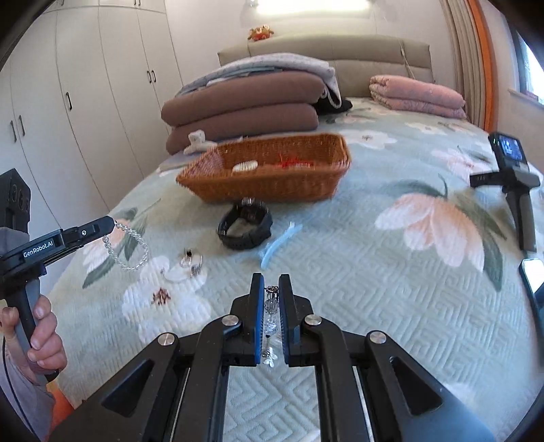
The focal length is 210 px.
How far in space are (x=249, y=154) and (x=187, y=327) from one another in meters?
0.37

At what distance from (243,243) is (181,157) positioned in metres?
0.56

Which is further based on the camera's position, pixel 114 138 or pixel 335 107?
pixel 114 138

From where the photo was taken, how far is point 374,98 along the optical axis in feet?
4.02

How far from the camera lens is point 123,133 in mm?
1095

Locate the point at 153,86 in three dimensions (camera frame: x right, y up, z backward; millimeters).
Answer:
(-1016, 1206, -1294)

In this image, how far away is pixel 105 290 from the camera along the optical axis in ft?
0.80

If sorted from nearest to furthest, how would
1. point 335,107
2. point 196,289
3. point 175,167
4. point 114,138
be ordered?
point 196,289, point 175,167, point 335,107, point 114,138

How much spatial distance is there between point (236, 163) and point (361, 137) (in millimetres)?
383

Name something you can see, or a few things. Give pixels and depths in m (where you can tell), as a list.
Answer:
- black watch (245,226)
- white hair clip (245,167)
- crystal charm bracelet (271,313)
- wicker basket (272,185): 0.301 m
- light blue hair clip (279,243): 0.255 m
- phone (534,277)

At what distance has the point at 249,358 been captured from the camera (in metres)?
0.07

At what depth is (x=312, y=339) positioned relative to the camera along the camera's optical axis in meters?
0.07

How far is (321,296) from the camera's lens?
19.0cm

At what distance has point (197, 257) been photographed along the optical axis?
0.27m

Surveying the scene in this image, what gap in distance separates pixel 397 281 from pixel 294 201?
0.646ft

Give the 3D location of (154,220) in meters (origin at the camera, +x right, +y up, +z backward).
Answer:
(-0.234, 0.011, -0.371)

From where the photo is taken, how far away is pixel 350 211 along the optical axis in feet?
0.93

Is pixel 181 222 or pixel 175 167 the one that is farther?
pixel 175 167
